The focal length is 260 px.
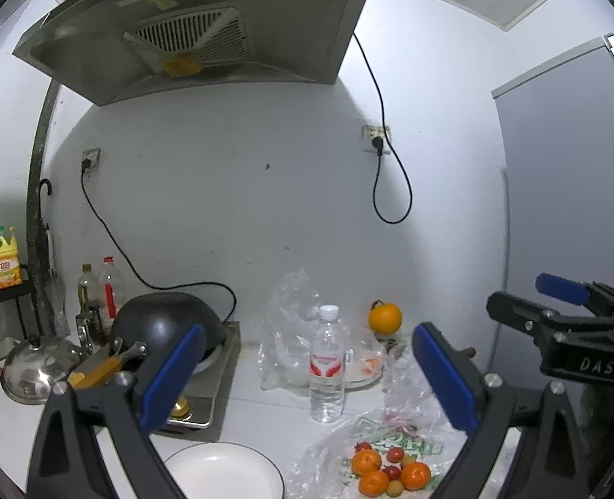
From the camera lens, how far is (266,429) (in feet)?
1.274

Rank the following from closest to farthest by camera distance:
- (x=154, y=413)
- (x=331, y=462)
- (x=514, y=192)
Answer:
(x=154, y=413) → (x=331, y=462) → (x=514, y=192)

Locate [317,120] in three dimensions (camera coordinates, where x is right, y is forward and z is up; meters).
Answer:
(0.031, 0.730, 0.396)

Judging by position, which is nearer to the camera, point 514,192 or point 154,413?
point 154,413

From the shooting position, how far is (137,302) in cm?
50.5

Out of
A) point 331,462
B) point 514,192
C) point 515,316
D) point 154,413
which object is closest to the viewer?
point 154,413

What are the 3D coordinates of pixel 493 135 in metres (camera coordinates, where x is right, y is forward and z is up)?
(0.755, 0.780, 0.461)

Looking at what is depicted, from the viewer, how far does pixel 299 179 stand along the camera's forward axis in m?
0.739

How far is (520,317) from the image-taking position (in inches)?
4.17

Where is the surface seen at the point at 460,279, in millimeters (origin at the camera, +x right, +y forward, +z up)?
(540, 802, -104)

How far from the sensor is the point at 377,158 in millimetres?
751

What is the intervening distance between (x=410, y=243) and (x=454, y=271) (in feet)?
0.671

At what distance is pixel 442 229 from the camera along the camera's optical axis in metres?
0.785

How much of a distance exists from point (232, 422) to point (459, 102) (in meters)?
1.201

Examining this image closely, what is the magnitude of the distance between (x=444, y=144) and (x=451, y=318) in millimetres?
614

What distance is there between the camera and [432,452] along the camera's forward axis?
293 mm

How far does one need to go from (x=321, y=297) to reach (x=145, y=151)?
73.7cm

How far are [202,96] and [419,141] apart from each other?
72.8 centimetres

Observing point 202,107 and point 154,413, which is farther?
point 202,107

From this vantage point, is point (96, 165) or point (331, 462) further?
point (96, 165)

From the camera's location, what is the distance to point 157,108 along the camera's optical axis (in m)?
0.682

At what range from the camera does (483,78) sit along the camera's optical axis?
0.759 m

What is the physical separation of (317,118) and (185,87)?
0.465m
